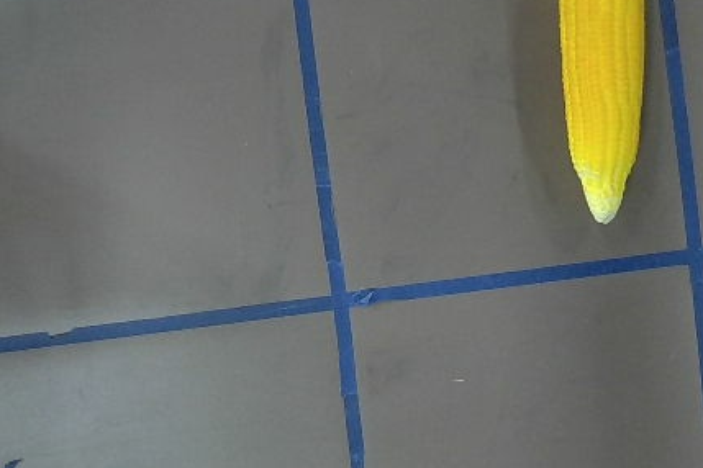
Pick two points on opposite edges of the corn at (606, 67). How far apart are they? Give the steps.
Physical span ~ 4.6 cm
Edge pixels: (562, 67), (643, 67)
Span in pixels = 643 - 562 = 81 px
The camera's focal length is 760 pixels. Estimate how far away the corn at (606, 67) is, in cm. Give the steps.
Distance from the camera = focal length * physical span / span in pixels = 760 * 4.6 / 81 = 43.2 cm
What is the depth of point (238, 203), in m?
0.492
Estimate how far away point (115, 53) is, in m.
0.487
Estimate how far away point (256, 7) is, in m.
0.488
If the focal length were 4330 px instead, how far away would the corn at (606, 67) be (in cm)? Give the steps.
Distance from the camera = focal length * physical span / span in pixels = 4330 * 4.6 / 81 = 245.9 cm
